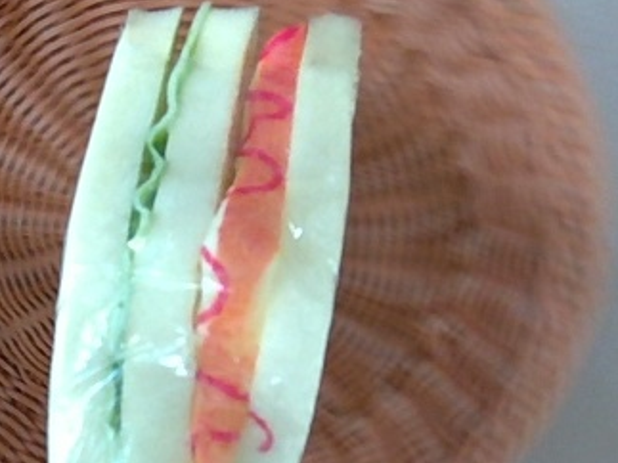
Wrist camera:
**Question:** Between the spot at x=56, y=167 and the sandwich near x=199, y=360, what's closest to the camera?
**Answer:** Closer: the sandwich near x=199, y=360

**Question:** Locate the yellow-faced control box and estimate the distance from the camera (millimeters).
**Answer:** I don't see a yellow-faced control box.

